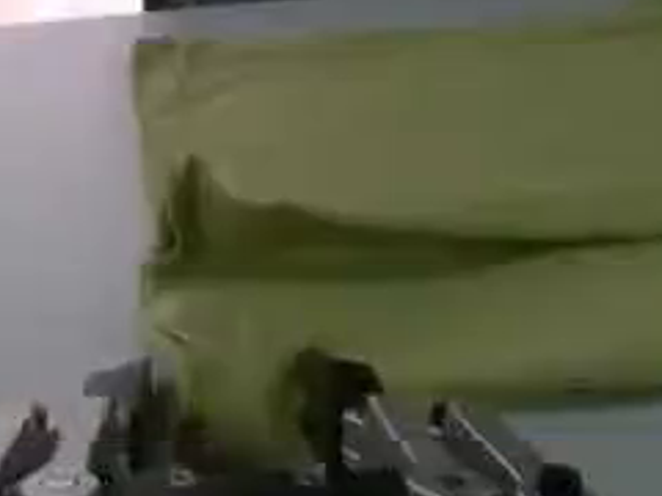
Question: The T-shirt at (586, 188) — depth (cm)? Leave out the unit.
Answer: 32.1

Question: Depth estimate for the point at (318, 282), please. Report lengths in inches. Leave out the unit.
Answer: 10.8

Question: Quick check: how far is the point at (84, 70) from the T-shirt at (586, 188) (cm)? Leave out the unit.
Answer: 25.3

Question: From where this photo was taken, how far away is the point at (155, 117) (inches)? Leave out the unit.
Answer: 15.1

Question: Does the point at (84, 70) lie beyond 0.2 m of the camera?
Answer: Yes.

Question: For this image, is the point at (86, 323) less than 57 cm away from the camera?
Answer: Yes.

